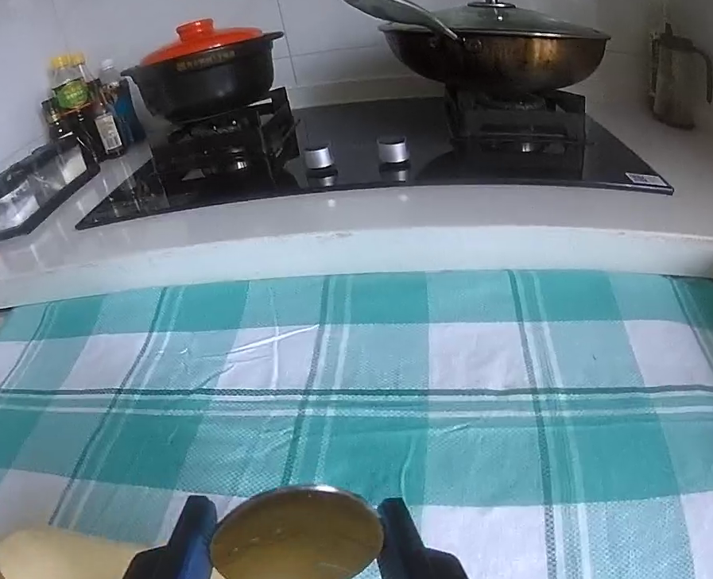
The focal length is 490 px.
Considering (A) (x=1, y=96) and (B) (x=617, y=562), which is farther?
(A) (x=1, y=96)

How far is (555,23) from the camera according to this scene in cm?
53.6

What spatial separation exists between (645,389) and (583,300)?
0.109 meters

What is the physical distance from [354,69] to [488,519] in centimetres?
86.4

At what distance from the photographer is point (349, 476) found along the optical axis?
11.76 inches

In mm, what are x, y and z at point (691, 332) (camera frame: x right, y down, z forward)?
(309, 22, 372)

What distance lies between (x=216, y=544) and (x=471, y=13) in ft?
2.167

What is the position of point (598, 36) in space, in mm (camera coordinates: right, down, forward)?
(318, -338, 516)

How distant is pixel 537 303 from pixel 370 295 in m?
0.152

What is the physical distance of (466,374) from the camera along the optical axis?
363mm

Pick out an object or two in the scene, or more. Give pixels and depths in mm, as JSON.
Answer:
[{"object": "red-lidded pot", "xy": [206, 69], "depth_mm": 606}, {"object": "black hob", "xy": [381, 164], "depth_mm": 578}, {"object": "lidded wok", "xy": [500, 45], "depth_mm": 500}, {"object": "teal checked cloth", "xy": [540, 403], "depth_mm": 331}]

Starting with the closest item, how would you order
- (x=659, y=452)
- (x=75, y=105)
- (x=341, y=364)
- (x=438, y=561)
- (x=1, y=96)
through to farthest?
(x=438, y=561) < (x=659, y=452) < (x=341, y=364) < (x=1, y=96) < (x=75, y=105)

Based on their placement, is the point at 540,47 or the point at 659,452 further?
the point at 540,47

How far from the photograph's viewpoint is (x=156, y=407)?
1.213 feet

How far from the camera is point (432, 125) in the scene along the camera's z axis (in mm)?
712

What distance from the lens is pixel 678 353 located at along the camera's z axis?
353mm

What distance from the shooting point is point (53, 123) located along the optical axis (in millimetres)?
803

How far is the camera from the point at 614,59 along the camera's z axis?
2.650ft
